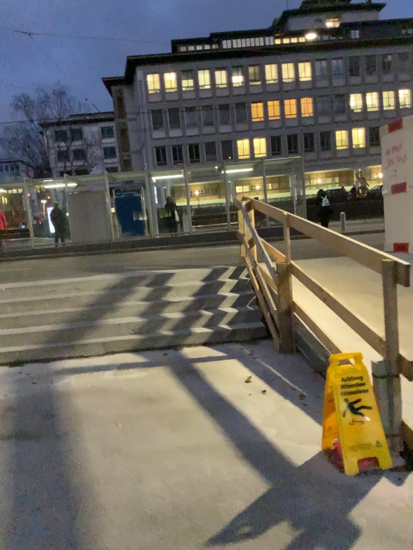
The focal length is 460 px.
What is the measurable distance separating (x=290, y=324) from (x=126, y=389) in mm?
1836

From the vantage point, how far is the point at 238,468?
265cm

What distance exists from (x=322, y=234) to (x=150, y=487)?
7.08ft

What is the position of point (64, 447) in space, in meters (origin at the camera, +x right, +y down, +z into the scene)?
(-0.97, 1.23, 3.14)

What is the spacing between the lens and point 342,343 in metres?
4.07

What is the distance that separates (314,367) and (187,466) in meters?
1.96

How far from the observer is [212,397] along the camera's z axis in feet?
12.7

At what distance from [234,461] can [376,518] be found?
2.88ft

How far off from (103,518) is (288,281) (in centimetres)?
313

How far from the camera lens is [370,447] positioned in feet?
8.25

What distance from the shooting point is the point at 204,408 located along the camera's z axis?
11.9 ft

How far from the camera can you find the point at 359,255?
2936mm

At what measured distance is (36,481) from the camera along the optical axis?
106 inches

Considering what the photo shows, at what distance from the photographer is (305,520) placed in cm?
211

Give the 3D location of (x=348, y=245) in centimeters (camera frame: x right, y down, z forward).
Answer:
(99, -17, 316)

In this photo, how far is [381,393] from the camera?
8.73ft

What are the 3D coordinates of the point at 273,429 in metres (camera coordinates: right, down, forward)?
(0.47, 1.11, 3.13)
